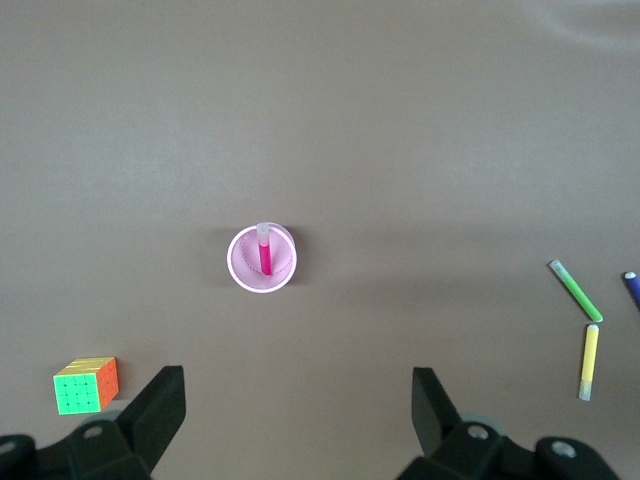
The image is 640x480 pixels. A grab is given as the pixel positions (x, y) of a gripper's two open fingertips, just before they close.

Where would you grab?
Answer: [[224, 266], [266, 215]]

